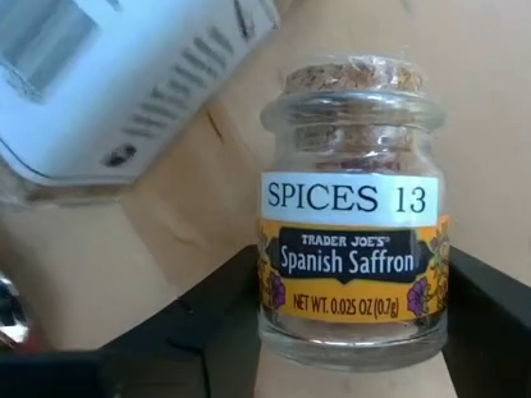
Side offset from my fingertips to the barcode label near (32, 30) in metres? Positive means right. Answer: -0.068
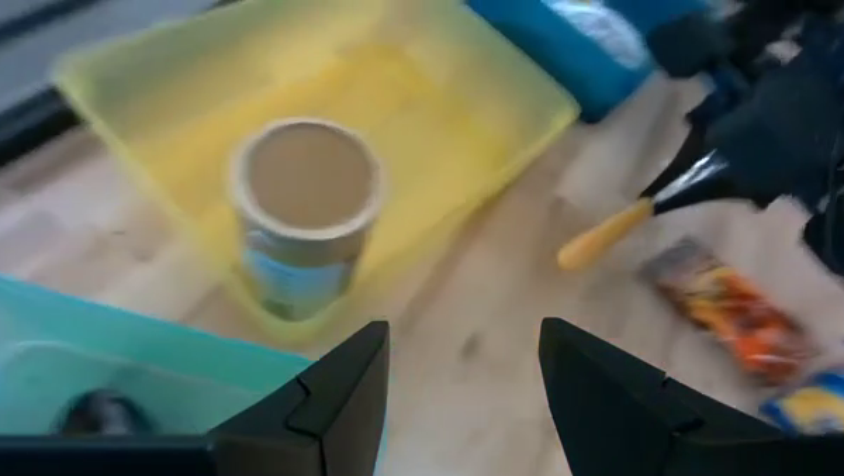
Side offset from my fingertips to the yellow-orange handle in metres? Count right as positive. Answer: +0.106
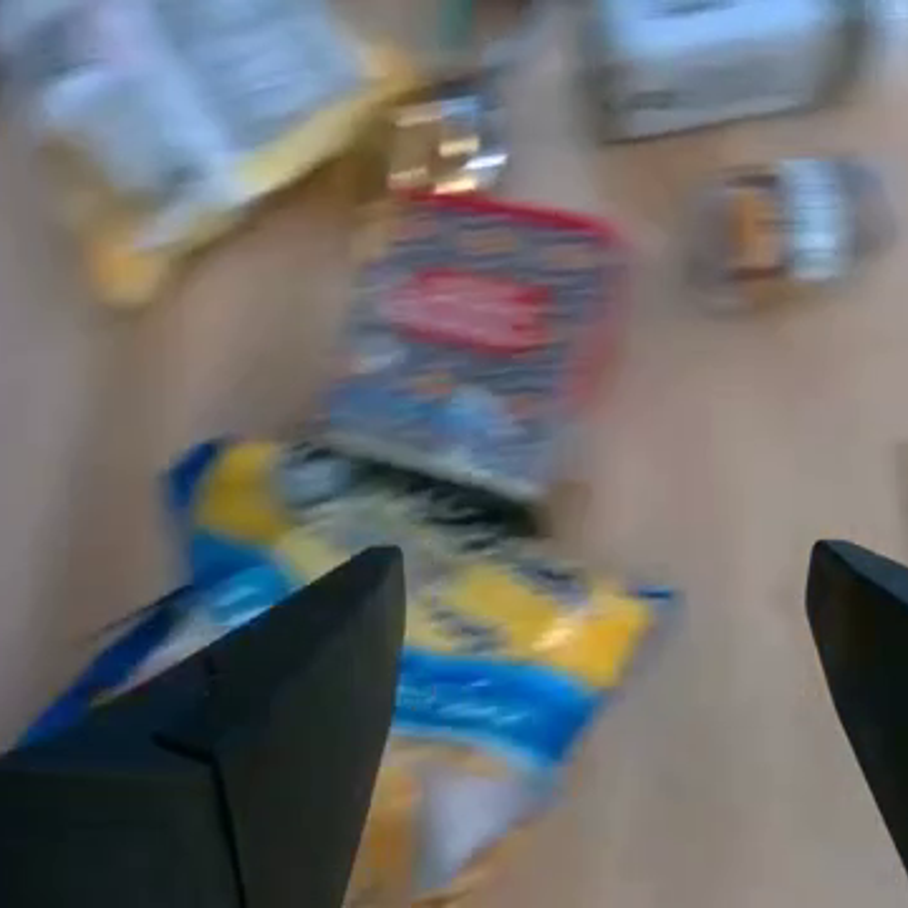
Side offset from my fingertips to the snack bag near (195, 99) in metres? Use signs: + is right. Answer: -0.121
